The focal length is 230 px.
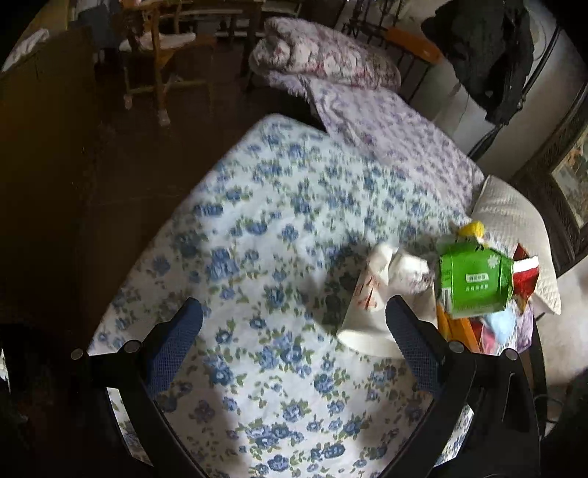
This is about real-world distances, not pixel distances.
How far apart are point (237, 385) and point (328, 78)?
1179 millimetres

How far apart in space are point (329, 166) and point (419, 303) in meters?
0.177

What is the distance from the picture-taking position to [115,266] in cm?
60.6

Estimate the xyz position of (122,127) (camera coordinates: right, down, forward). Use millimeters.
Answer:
(-972, -612, 892)

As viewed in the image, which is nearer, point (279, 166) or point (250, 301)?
point (250, 301)

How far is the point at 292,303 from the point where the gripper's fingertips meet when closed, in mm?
36

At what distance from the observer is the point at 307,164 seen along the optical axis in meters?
0.244

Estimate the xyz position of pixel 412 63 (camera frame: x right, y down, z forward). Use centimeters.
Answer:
(77.9, -113.6, 100.9)

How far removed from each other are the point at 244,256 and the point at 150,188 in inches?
33.00

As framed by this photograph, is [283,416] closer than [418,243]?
Yes

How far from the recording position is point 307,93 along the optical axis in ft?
2.591

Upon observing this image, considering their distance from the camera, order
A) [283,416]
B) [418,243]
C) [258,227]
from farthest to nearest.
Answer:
[418,243]
[258,227]
[283,416]

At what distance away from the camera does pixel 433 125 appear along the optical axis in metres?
0.943

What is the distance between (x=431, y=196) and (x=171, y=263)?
1.074 ft

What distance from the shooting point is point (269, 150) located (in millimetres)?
238

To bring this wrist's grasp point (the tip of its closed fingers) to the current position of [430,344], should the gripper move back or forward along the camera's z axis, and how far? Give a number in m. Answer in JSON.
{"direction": "back", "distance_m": 0.064}

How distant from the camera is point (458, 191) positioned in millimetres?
700

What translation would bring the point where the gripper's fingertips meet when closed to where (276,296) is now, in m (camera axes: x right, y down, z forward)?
(-0.013, 0.010, 0.033)

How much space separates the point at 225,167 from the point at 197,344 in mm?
164

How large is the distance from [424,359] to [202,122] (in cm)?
128.3

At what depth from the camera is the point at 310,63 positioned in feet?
2.626

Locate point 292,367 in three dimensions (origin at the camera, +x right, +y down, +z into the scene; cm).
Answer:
(-0.1, 9.2, 13.8)

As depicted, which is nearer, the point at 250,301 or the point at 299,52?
the point at 250,301

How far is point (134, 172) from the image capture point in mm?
785

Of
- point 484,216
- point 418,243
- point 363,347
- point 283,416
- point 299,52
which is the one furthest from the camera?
point 299,52

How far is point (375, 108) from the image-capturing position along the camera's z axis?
911 millimetres

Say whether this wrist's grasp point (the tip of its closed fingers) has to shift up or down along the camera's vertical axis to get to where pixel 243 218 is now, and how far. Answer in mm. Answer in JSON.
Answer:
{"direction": "up", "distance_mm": 49}
